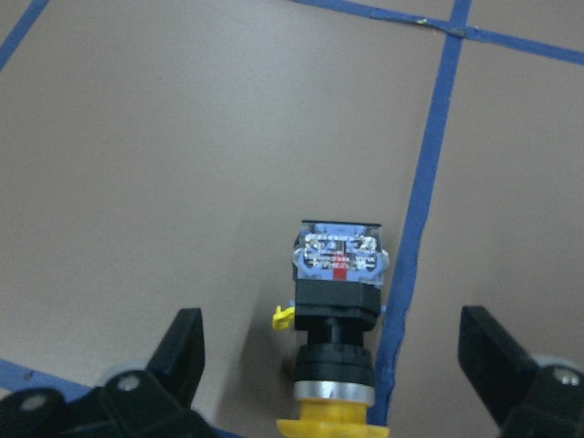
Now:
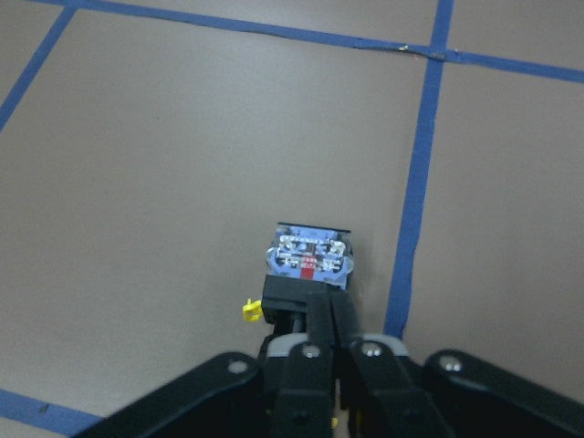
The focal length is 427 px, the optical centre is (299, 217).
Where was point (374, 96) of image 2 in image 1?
[389, 69]
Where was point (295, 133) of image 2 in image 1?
[304, 103]
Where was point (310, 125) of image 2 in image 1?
[320, 96]
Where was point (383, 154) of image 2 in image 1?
[395, 131]
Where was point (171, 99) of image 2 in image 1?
[175, 58]
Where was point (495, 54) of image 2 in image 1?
[516, 34]
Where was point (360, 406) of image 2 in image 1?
on the gripper
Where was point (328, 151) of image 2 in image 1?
[338, 124]
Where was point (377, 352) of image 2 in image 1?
on the gripper
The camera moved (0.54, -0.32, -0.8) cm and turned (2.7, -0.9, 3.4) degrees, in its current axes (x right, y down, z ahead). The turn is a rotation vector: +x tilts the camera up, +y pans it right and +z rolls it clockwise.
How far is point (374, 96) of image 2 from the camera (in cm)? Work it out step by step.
In image 1: (389, 69)
Lens distortion: small
Without the rotation = (389, 69) rotated by (-2.7, 0.9, -3.4) degrees = (386, 86)
Disparity in x = 386 − 374 = 12 px
Pixels from centre = 386 − 299 = 87 px
Depth = (focal length × move right − pixels from centre × move ahead) / disparity = (427 × 0.54 − 87 × (-0.8)) / 12 = (230.58 − (-69.6)) / 12 = 300.18 / 12 = 25.0 cm
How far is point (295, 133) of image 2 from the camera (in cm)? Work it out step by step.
In image 1: (304, 103)
Lens distortion: small
Without the rotation = (304, 103) rotated by (-2.7, 0.9, -3.4) degrees = (305, 124)
Disparity in x = 305 − 295 = 10 px
Pixels from centre = 305 − 299 = 6 px
Depth = (focal length × move right − pixels from centre × move ahead) / disparity = (427 × 0.54 − 6 × (-0.8)) / 10 = (230.58 − (-4.8)) / 10 = 235.38 / 10 = 23.5 cm
